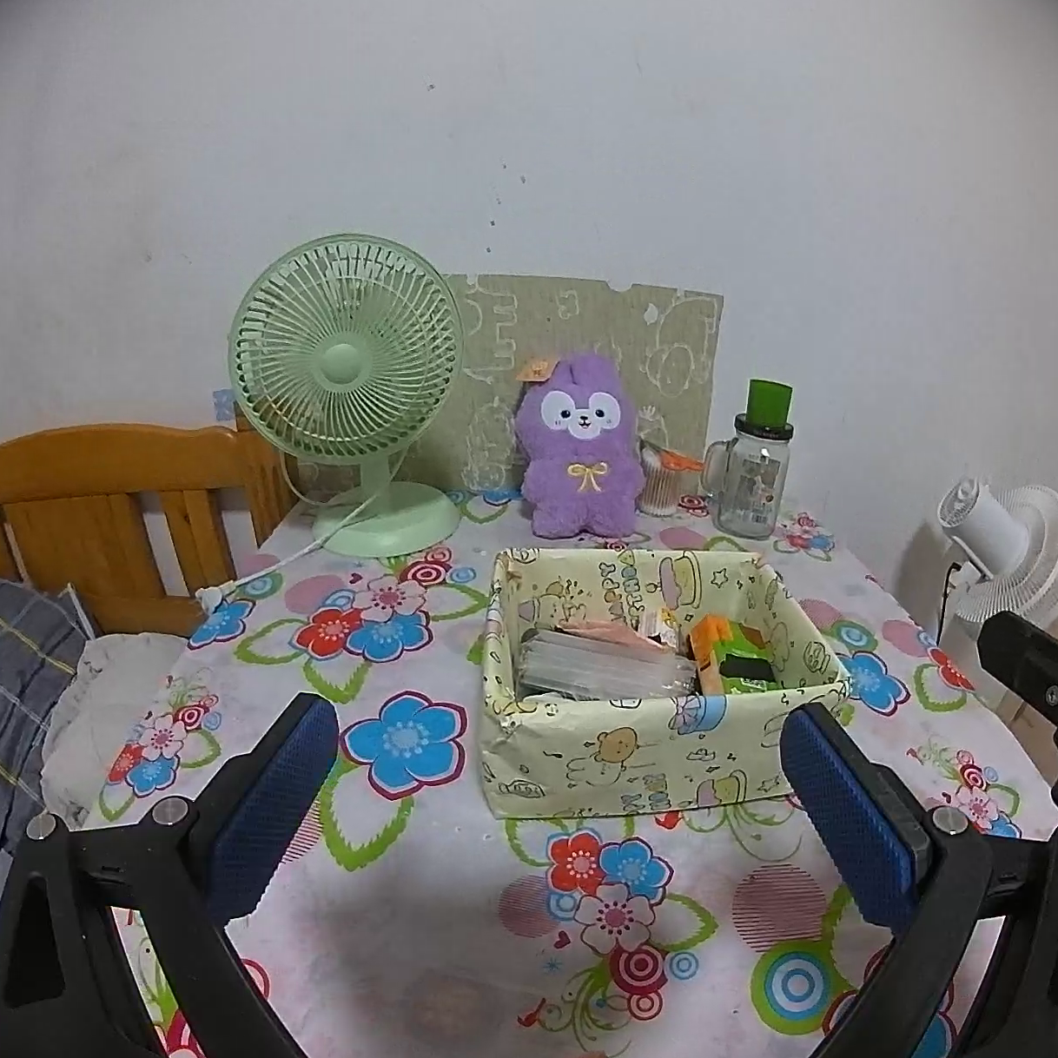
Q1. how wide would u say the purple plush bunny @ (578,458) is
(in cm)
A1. 13.2cm

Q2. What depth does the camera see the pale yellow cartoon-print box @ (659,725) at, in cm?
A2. 23.5cm

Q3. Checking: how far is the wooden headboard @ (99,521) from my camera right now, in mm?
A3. 627mm

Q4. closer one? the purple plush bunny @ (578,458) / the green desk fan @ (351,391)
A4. the green desk fan

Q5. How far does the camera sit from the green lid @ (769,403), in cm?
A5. 55.3cm

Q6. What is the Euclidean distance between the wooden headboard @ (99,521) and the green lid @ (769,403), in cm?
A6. 98.6cm

